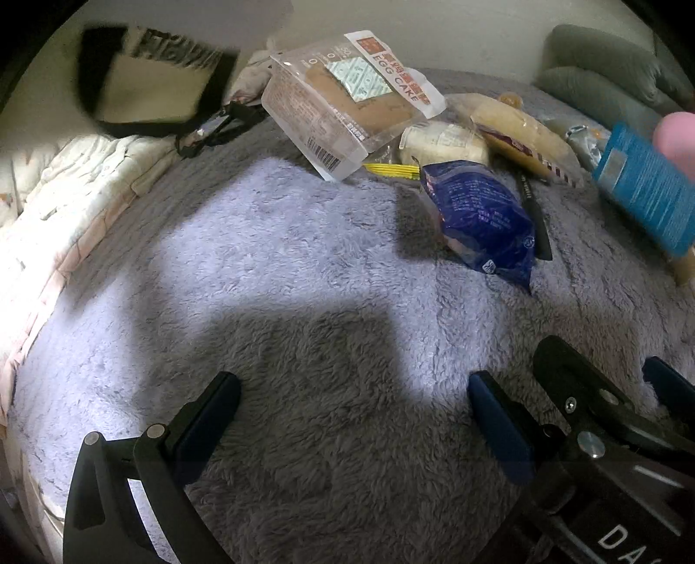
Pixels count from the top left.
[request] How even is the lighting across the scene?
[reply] It's uneven, with a bright patch on the left and broad soft shadows over the middle and foreground.
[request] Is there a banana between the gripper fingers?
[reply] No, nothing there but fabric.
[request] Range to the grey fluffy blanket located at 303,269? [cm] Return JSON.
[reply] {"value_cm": 14}
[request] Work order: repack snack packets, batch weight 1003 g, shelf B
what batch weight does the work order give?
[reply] 1003 g
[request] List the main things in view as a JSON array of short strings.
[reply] ["egg cake pack", "dark blue plastic packet", "light blue box", "pink rounded object", "black pen-like object", "grey fluffy blanket", "black gripper fingers"]
